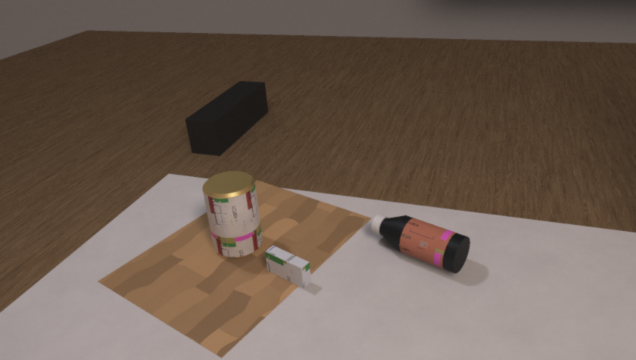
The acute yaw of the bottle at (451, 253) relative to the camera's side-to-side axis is 39°.
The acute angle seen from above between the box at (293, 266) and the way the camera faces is 50°.
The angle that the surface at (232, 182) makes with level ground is 0°.
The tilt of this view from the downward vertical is 61°.
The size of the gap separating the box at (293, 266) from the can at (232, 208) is 4.2 centimeters.
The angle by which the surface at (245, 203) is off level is 90°.
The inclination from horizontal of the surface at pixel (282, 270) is 90°.
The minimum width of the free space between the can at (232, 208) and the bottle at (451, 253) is 16.4 centimeters.
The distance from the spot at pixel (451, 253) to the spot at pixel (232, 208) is 29.8 centimeters.
